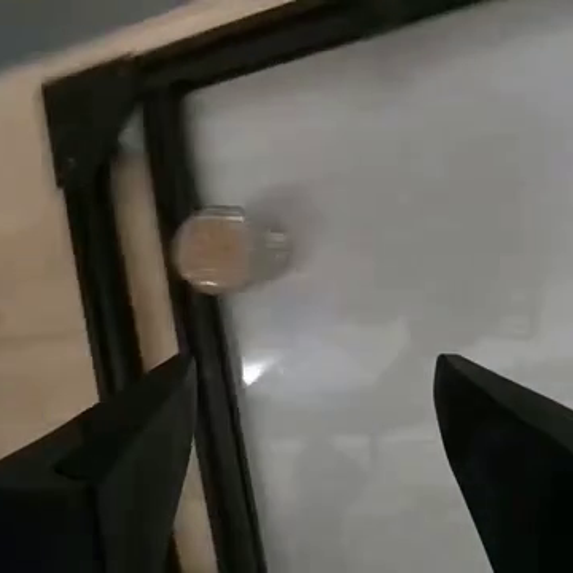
What is the current distance between the fingertips and the brown-topped jar at (223, 252)?
A: 0.134 m
B: 0.071 m
A
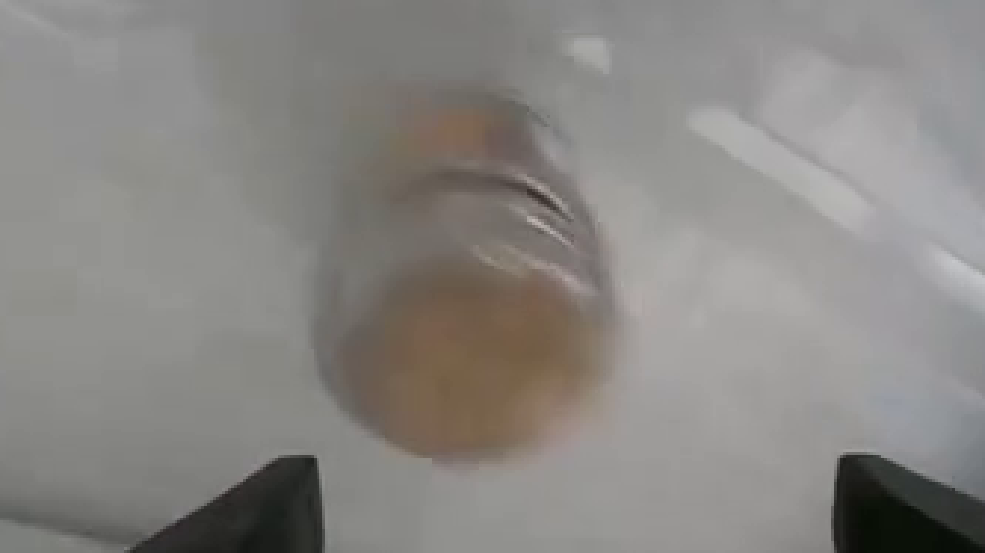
What is the current distance between the fingertips and the brown-topped jar at (457, 306)?
A: 0.018 m
B: 0.031 m
B
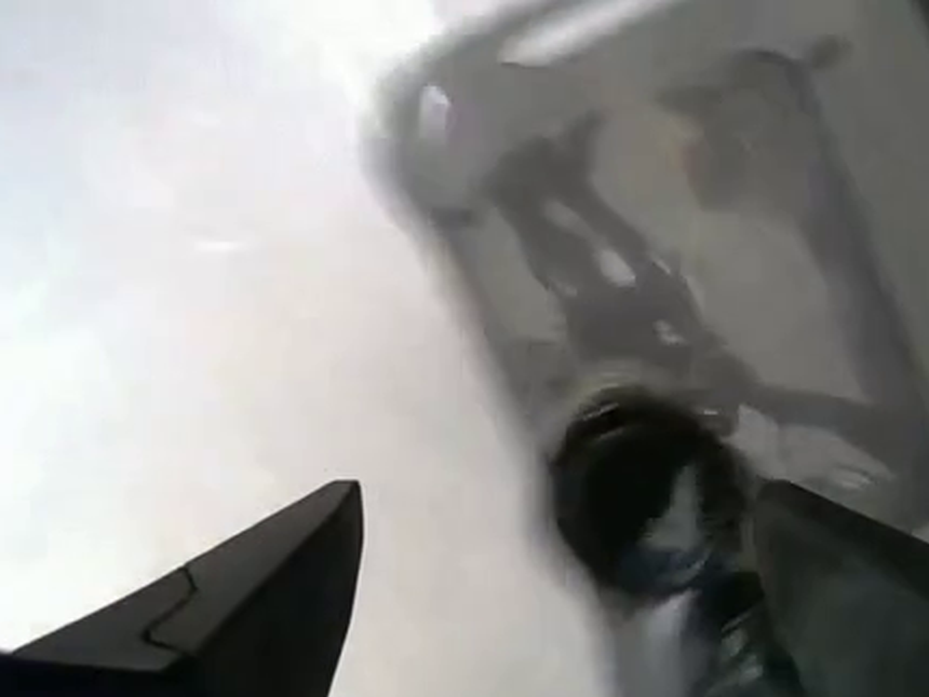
What is the current distance between the fingertips and the black-topped jar at (647, 495)?
A: 0.148 m
B: 0.270 m
C: 0.493 m
A
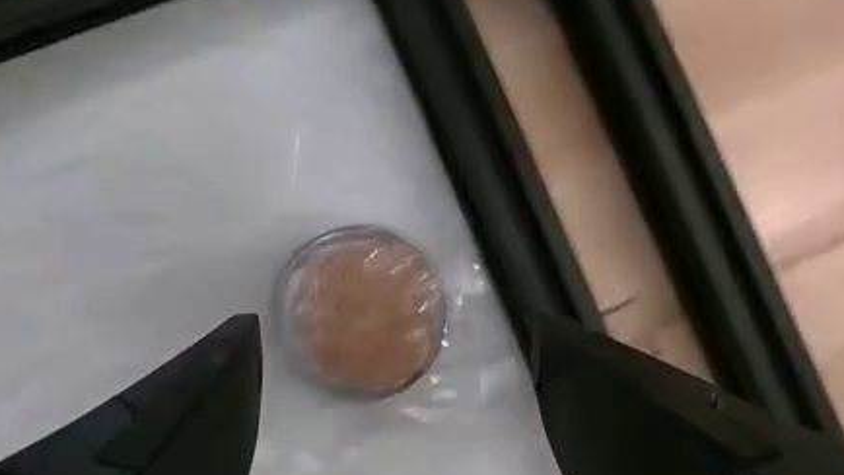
What is the current distance between the fingertips and the lone brown-topped spice jar at (362, 312)?
A: 0.057 m
B: 0.027 m
C: 0.039 m
D: 0.019 m
C
